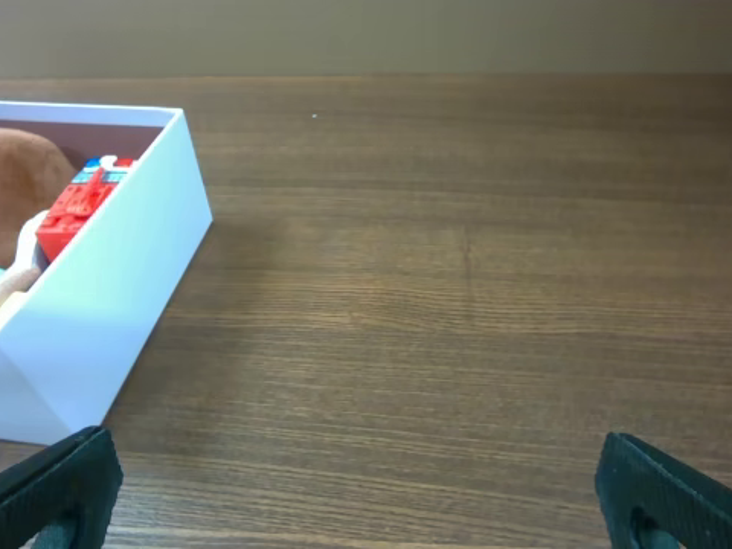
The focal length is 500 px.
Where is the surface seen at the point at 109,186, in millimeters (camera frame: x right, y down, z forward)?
(-154, -52, 291)

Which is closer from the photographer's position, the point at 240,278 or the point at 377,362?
the point at 377,362

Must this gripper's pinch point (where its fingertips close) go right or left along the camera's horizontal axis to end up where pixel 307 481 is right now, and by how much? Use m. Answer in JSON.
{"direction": "left", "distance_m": 0.026}

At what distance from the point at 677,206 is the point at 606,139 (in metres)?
0.107

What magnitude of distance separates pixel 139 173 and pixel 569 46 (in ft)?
1.633

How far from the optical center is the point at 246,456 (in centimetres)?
24.5

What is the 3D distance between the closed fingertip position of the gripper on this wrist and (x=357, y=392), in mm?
179

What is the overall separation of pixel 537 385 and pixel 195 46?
52.6cm

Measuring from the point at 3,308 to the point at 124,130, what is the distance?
144 mm

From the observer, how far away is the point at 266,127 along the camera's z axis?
1.611ft

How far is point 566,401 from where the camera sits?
0.267 m

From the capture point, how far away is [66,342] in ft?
0.739

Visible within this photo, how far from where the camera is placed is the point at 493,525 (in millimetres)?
222

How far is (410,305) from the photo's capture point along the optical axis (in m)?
0.317

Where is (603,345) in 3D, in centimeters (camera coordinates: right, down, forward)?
(14.0, 4.2, 29.4)

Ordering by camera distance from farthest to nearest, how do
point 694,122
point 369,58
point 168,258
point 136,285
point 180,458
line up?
point 369,58
point 694,122
point 168,258
point 136,285
point 180,458

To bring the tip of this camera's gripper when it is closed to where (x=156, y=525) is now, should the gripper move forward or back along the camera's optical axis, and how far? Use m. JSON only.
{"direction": "forward", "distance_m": 0.127}

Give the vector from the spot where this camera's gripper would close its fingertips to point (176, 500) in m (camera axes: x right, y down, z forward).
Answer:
(-0.087, 0.072, 0.135)

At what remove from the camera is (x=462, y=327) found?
0.305 m

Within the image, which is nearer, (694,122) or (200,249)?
(200,249)

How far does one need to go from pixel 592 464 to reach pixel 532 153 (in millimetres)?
293

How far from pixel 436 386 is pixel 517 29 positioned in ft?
1.469

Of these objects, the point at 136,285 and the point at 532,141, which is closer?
the point at 136,285

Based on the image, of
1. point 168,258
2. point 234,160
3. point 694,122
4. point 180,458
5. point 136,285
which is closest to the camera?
point 180,458

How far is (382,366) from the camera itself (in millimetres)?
284

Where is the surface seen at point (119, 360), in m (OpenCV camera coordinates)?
(-0.136, 0.048, 0.270)

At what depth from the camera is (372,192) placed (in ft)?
1.340
